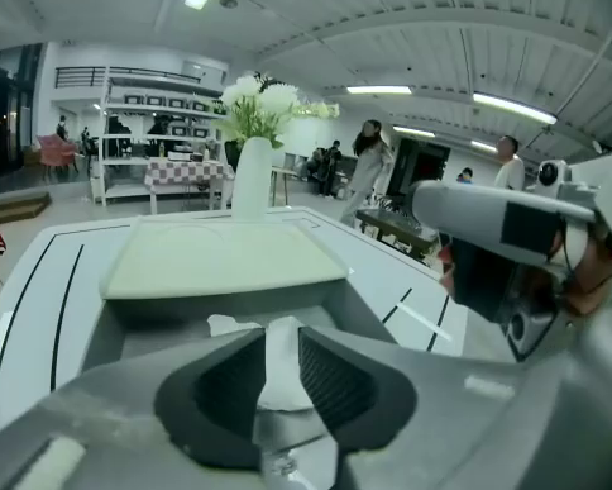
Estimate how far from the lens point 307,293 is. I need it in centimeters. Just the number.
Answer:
21.6
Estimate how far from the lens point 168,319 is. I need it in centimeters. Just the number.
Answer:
14.9
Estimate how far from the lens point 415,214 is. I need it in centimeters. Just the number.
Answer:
10.0
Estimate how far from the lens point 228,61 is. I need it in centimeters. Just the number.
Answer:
220.4
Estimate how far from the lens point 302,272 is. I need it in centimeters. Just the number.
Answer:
20.3
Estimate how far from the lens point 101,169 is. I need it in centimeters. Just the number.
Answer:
155.9
